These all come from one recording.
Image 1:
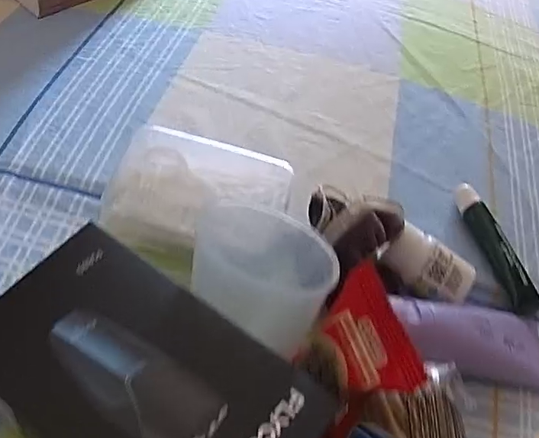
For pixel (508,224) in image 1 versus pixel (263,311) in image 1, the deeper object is pixel (508,224) in image 1.
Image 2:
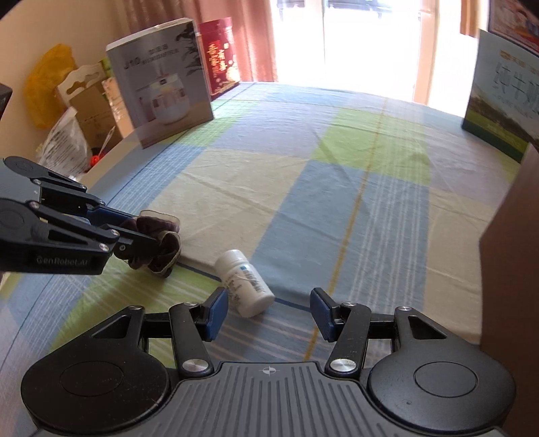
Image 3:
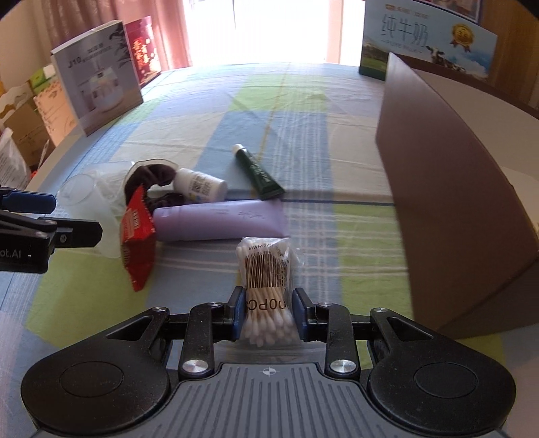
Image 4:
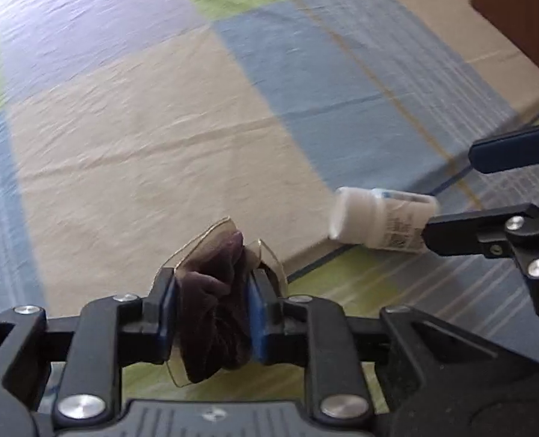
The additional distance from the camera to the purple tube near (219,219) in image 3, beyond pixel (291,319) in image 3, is 6.8 cm.
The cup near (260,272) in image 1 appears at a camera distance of 19.8 cm.
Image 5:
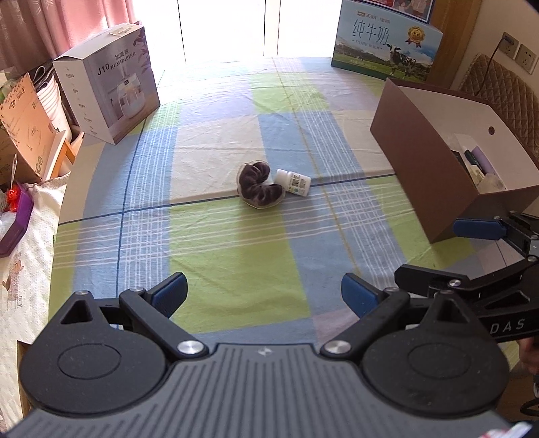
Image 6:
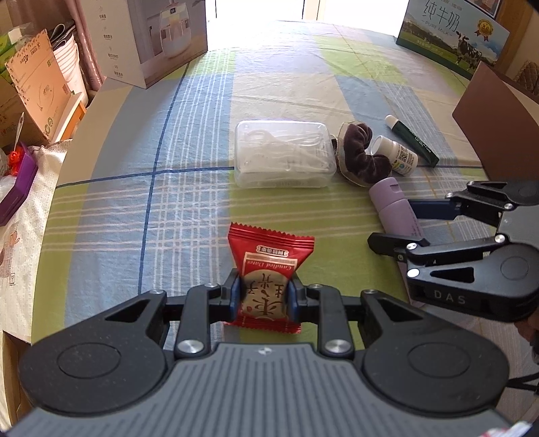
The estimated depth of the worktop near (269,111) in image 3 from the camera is 32.2 cm.
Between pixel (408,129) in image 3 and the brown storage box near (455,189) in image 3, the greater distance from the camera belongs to pixel (408,129) in image 3.
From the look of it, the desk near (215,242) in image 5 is 29.1 cm from the camera.
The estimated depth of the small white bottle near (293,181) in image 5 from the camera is 31.6 cm.
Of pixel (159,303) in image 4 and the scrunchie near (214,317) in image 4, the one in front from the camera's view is pixel (159,303) in image 4.
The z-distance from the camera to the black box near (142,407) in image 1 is 17.3 cm.
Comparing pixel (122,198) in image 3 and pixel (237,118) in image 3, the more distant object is pixel (237,118) in image 3.
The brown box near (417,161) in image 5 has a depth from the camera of 29.8 cm.
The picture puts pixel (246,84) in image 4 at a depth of 24.5 cm.
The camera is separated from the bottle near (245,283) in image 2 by 14.9 cm.
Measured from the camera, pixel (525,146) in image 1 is 37.4 cm away.
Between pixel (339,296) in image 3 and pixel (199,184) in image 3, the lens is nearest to pixel (339,296) in image 3.
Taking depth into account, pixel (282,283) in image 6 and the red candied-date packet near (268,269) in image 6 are 1.0 cm apart.
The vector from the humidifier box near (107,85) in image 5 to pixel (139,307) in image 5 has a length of 37.5 cm.
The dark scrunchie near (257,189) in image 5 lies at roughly 29.7 cm from the camera.
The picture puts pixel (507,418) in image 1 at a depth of 24.3 cm.
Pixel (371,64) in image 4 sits 26.0 cm from the camera.
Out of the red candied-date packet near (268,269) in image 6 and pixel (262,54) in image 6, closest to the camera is the red candied-date packet near (268,269) in image 6.
